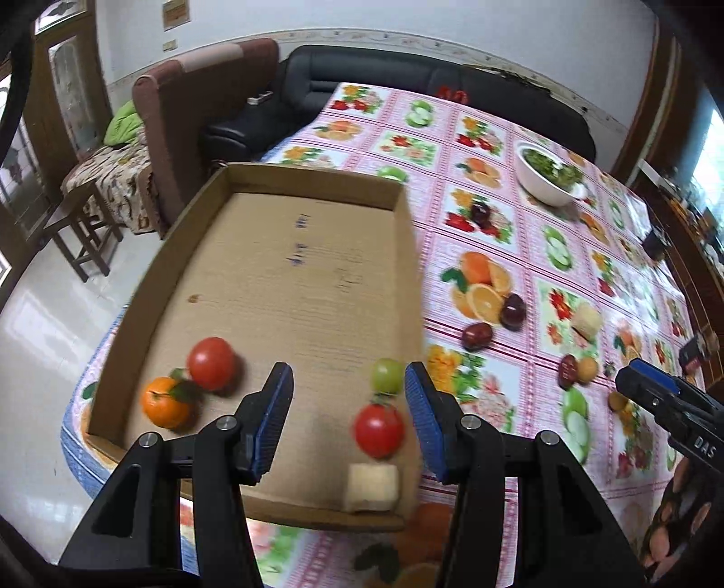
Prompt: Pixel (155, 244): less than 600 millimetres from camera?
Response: no

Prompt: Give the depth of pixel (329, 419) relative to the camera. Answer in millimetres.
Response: 168 millimetres

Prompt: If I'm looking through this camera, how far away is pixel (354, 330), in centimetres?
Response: 20.8 centimetres

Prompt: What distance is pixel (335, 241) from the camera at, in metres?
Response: 0.261 metres

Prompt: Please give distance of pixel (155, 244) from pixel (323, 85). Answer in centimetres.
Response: 128.9 centimetres

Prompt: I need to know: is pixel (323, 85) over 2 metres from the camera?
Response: no

